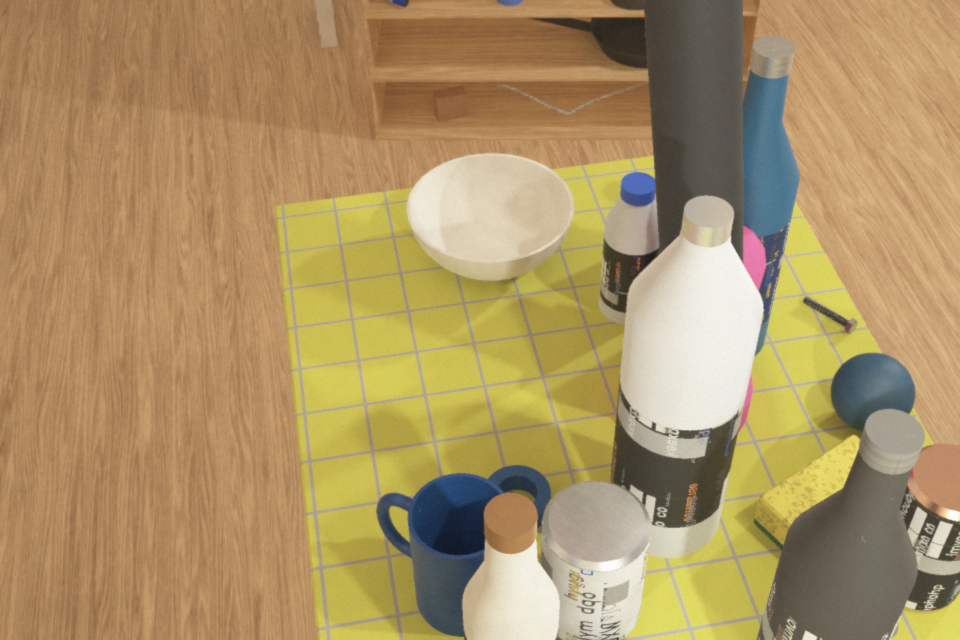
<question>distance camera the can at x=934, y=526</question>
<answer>Around 32.1in</answer>
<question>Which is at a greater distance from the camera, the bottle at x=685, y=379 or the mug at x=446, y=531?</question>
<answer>The mug</answer>
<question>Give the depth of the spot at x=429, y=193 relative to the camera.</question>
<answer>Around 46.1in</answer>
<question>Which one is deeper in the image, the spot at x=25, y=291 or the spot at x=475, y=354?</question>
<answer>The spot at x=25, y=291</answer>
